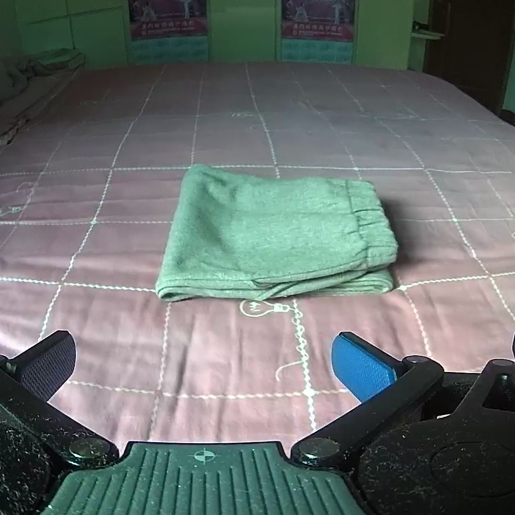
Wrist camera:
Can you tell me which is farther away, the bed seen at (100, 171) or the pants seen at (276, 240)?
The bed.
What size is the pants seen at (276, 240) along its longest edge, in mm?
311 mm.
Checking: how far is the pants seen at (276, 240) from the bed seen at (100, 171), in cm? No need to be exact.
39 cm.
